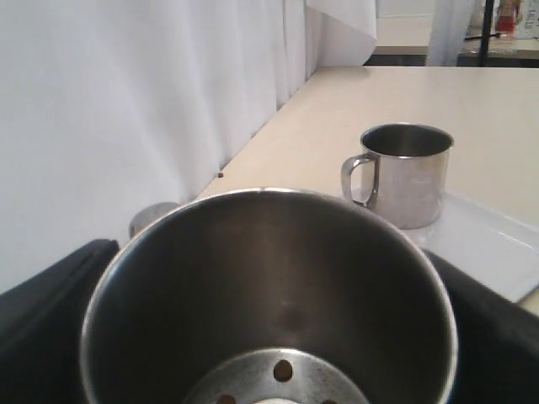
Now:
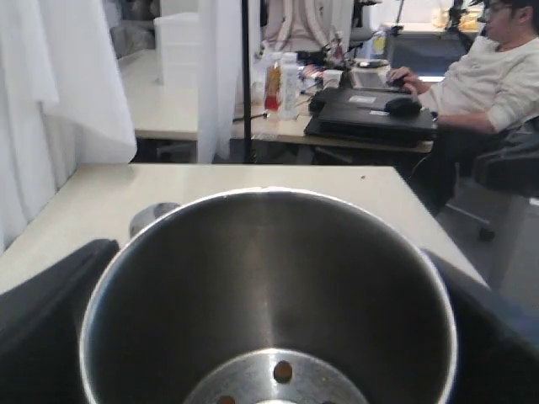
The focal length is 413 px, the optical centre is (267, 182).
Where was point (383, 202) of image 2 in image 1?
out of view
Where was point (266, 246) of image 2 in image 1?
moved
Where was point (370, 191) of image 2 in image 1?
out of view
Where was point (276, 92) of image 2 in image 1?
[514, 9]
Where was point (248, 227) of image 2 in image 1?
moved
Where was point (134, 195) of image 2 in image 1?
[373, 85]
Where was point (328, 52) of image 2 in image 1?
out of view
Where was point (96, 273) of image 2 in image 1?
on the gripper
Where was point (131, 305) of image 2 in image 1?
on the gripper
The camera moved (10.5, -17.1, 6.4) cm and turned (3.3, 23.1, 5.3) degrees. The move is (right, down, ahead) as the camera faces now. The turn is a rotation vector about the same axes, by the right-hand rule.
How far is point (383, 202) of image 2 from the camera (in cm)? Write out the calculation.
Same point in image 1: out of view, so can't triangulate
Depth ≈ 78.8 cm
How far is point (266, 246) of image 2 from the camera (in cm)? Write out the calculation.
Same point in image 1: it moved, so can't triangulate
Depth ≈ 12.0 cm
